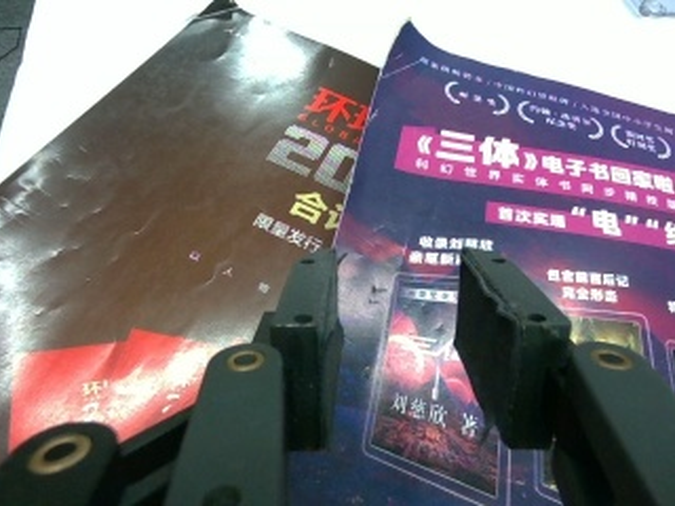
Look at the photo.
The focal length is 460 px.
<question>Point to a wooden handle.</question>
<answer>not in frame</answer>
<question>Locate a purple magazine and estimate the distance from the camera (centimetres).</question>
<answer>(560, 211), 17.3 centimeters</answer>
<question>Distance of the spot at pixel (254, 382) relative to the spot at pixel (319, 209)?</question>
<answer>10.8 centimeters</answer>
